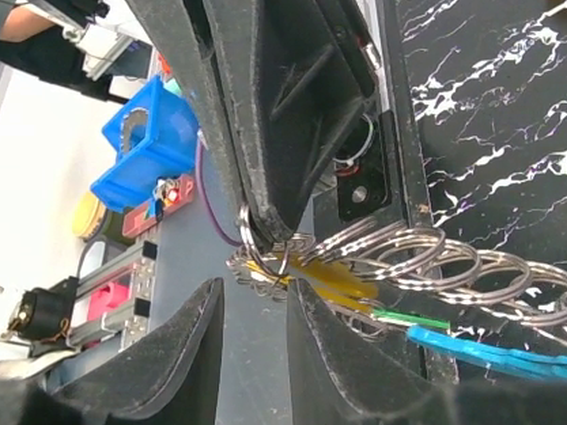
Q: What's the 3D distance the spot at x=61, y=193 to the spot at x=197, y=285? No need to be exact.
A: 77 in
Q: Which is nearer to us in this shot, the spot at x=306, y=334 or the spot at x=373, y=222?
A: The spot at x=306, y=334
Q: Which is at a greater distance from the camera, the spot at x=123, y=147 or the spot at x=61, y=193?
A: The spot at x=61, y=193
Q: The spot at x=306, y=69 is how far from the camera? No need to be exact.
A: 7 in
Q: How far is the spot at x=7, y=363 from me, looking through this camera? No need to be exact.
A: 41 in
Q: Give me the range from the camera to the spot at x=197, y=285. No need to be exact.
A: 32 in
